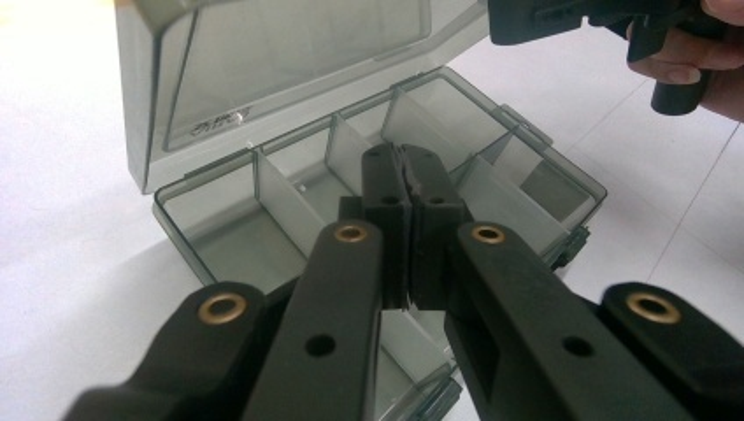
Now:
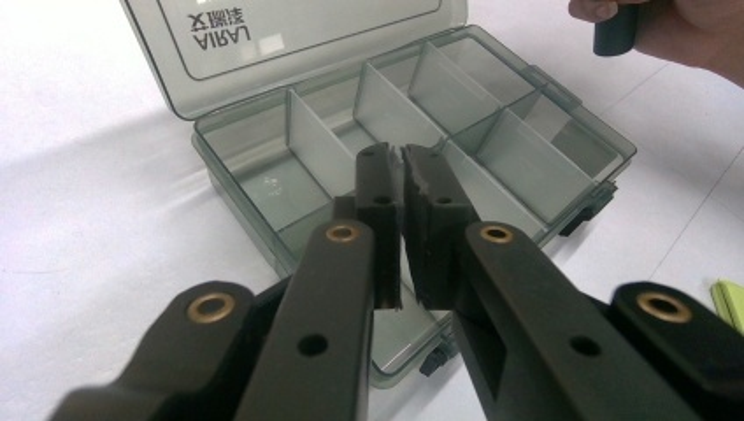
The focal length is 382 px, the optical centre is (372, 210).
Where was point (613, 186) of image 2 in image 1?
[586, 232]
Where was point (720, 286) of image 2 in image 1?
hidden
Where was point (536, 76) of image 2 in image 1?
[507, 116]
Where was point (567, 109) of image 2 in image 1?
[539, 150]
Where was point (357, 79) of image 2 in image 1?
[327, 130]
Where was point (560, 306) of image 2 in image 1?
on the gripper
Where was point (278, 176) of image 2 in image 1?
[247, 233]
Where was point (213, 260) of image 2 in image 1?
hidden
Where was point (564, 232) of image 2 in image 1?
hidden
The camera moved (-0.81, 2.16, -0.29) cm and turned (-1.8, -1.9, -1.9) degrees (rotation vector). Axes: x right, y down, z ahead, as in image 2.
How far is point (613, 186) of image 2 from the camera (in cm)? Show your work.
Same point in image 1: (586, 232)
Lens distortion: small
Without the rotation = (586, 232) rotated by (1.8, 1.9, 1.9) degrees = (602, 228)
Disparity in y = 228 - 186 = 42 px
Pixels from centre = 228 - 210 = 18 px
Depth = (focal length * move down - pixels from centre * move ahead) / disparity = (382 * 2.16 - 18 * (-0.29)) / 42 = (825.12 - (-5.22)) / 42 = 830.34 / 42 = 19.8 cm
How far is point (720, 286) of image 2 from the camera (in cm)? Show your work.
Same point in image 1: hidden, so can't triangulate
Depth ~ 21.7 cm
